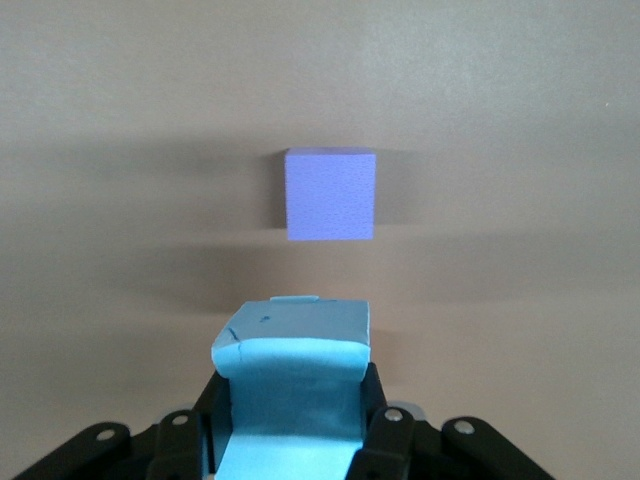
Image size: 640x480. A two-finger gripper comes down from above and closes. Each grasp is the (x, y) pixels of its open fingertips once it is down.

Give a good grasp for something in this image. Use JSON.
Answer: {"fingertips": [[273, 190], [383, 189]]}

